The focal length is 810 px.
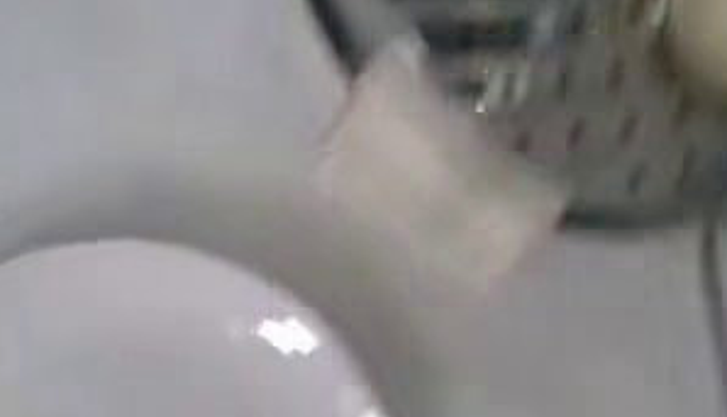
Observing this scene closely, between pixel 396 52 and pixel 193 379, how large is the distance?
0.25 metres

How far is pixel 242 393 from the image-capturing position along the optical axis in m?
0.45

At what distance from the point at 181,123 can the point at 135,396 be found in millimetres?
157

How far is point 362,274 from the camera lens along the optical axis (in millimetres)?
480

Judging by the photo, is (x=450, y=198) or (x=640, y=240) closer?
(x=450, y=198)

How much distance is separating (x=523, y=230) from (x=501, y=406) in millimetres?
238

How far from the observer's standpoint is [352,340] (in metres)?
0.48

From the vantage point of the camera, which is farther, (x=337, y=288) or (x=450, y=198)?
(x=337, y=288)

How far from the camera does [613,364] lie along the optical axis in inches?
20.08

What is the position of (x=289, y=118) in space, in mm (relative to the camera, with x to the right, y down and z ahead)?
(-44, -51, 475)

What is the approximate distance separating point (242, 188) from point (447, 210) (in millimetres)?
207

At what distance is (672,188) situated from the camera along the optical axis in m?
0.35

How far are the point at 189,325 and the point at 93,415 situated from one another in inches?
2.94

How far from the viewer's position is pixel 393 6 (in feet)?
1.10

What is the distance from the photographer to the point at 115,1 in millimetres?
458

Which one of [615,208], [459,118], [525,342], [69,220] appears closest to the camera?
[459,118]

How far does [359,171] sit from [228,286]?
18.3 centimetres

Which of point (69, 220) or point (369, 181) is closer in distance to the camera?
point (369, 181)

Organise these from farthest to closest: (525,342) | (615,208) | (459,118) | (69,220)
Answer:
(525,342)
(69,220)
(615,208)
(459,118)

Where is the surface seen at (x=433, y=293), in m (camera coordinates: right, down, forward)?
(0.042, 0.053, 0.488)

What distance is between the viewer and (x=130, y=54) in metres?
0.46

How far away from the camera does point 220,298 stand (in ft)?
1.45

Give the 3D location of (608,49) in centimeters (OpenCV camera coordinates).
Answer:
(10.4, -6.6, 35.4)
